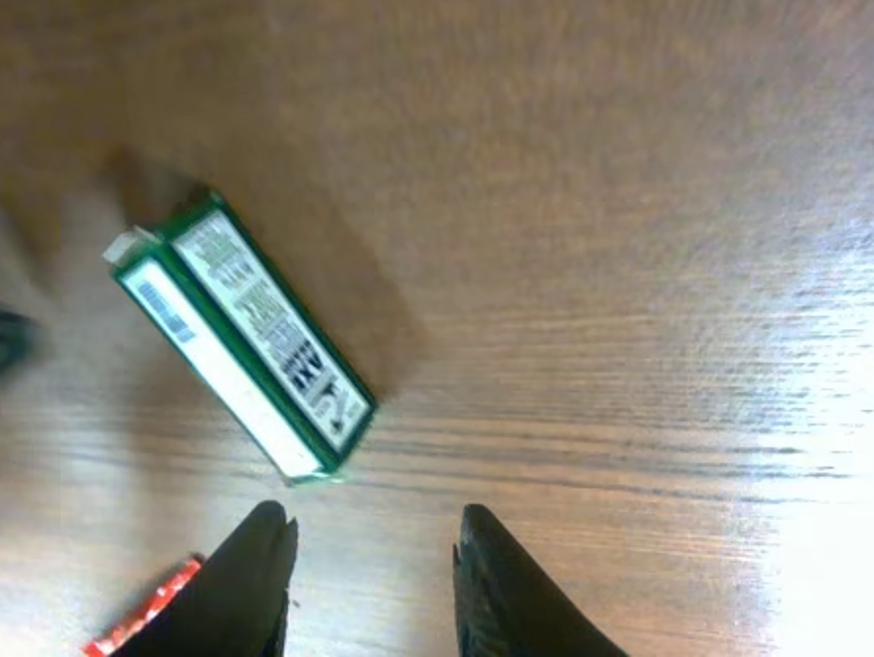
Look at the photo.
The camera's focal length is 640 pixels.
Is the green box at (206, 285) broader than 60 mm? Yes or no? no
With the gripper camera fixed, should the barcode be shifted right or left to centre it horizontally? right
